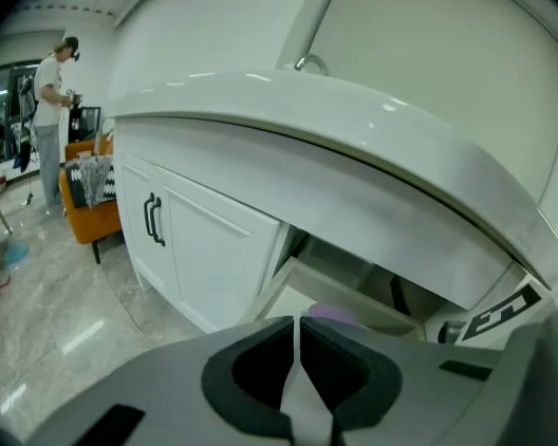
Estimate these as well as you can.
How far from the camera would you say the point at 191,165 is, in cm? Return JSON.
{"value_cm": 22.7}

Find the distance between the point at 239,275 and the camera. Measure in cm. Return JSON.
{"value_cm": 25.5}

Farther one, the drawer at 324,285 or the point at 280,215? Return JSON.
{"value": "drawer at 324,285"}

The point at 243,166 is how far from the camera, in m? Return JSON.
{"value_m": 0.188}

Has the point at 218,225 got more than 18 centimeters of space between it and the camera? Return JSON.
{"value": true}

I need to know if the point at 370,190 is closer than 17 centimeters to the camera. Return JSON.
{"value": true}

